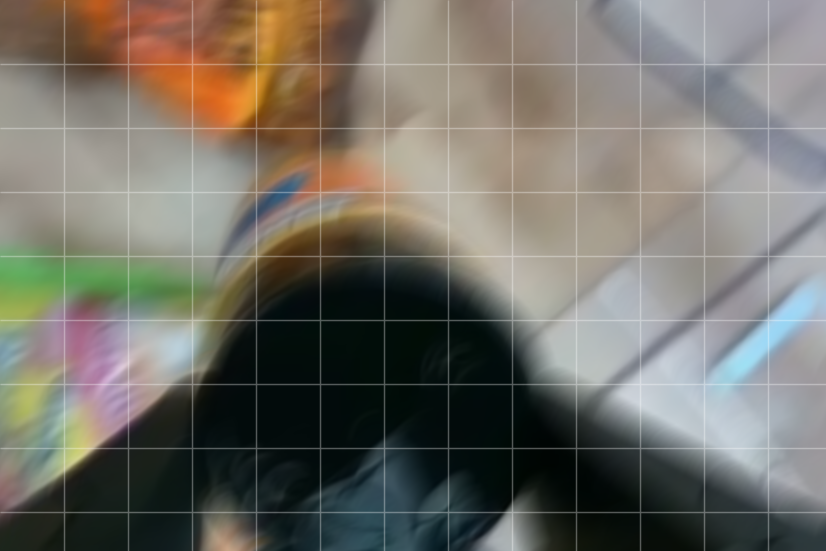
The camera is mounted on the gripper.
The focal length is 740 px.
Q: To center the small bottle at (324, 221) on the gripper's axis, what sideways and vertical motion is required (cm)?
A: left: 0.8 cm; up: 2.7 cm
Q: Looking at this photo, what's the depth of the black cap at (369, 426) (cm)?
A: around 9.4 cm
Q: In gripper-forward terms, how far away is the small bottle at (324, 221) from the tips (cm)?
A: around 1.4 cm
